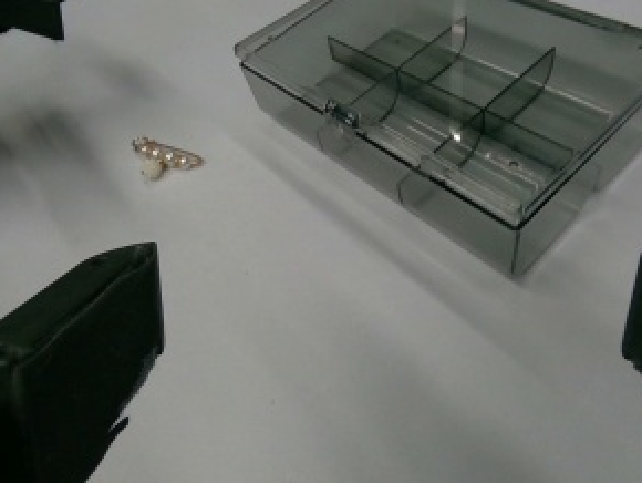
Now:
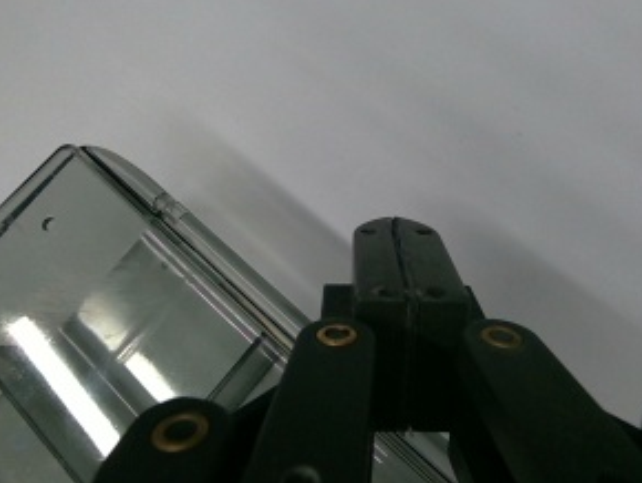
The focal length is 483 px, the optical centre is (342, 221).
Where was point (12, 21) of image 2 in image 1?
[265, 3]
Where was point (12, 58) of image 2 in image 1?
[266, 14]
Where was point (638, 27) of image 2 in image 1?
out of view
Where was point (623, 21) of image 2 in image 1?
out of view
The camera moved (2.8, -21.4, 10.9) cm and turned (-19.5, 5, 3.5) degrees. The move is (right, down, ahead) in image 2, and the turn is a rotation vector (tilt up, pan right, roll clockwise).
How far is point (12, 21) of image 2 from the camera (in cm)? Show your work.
In image 1: (265, 3)
Lens distortion: small
Without the rotation = (265, 3) rotated by (19.5, -5, -3.5) degrees = (171, -242)
Shift in y = -242 - 21 = -263 px
Pixels from centre = -242 - 221 = -463 px
Depth = (focal length · move down - pixels from centre · move ahead) / shift = (483 · (-21.4) - (-463) · 10.9) / (-263) = (-10336.2 - (-5046.7)) / (-263) = -5289.5 / (-263) = 20.1 cm
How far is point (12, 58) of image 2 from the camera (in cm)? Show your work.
In image 1: (266, 14)
Lens distortion: small
Without the rotation = (266, 14) rotated by (19.5, -5, -3.5) degrees = (175, -224)
Shift in y = -224 - 58 = -282 px
Pixels from centre = -224 - 221 = -445 px
Depth = (focal length · move down - pixels from centre · move ahead) / shift = (483 · (-21.4) - (-445) · 10.9) / (-282) = (-10336.2 - (-4850.5)) / (-282) = -5485.7 / (-282) = 19.5 cm
